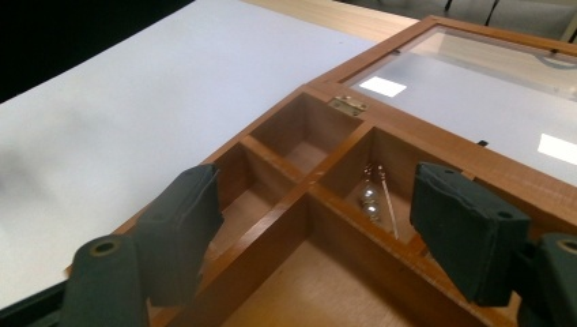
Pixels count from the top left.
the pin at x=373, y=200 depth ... 21.0 centimeters
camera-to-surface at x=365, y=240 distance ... 15.0 centimeters
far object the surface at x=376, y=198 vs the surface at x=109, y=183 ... the surface at x=109, y=183
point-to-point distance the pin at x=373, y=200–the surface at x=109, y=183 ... 23.2 centimeters
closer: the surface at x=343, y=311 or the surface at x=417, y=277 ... the surface at x=417, y=277
